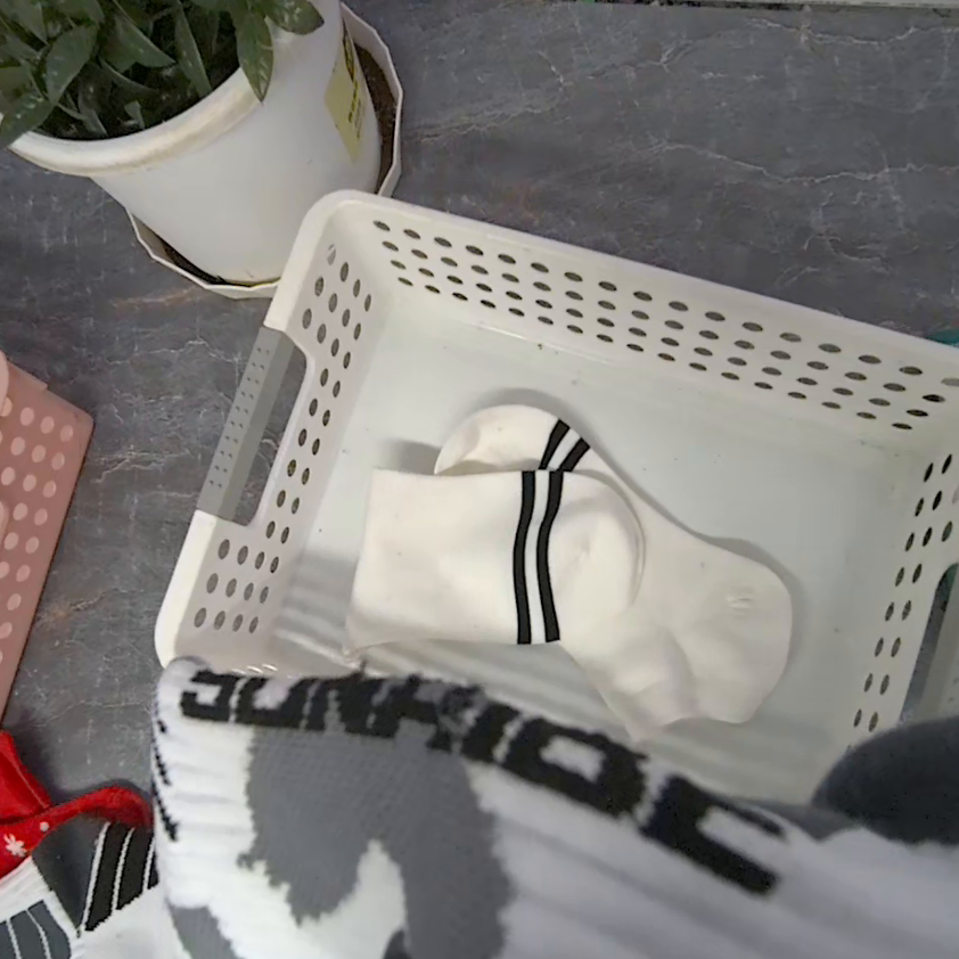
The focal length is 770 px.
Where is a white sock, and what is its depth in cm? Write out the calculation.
Pixel: (497, 556)
Edges: (359, 560), (639, 562)
Size in pixels = √((639 - 359)² + (562 - 560)²) = 280 px
True size ≈ 13.3 cm
Depth = focal length · true size / size in pixels = 770 · 13.3 / 280 = 36.6 cm
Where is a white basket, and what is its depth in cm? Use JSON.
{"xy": [832, 442], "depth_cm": 35.0}
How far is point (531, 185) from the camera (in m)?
0.40
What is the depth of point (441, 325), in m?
0.40
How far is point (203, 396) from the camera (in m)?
0.42
